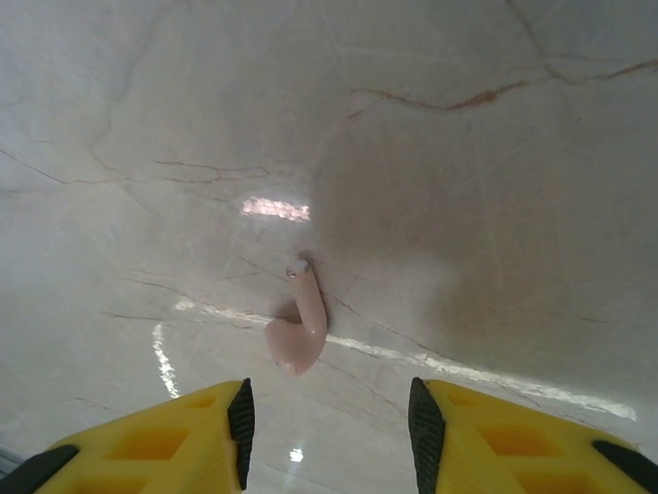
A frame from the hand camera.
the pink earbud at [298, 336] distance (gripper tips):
20 millimeters
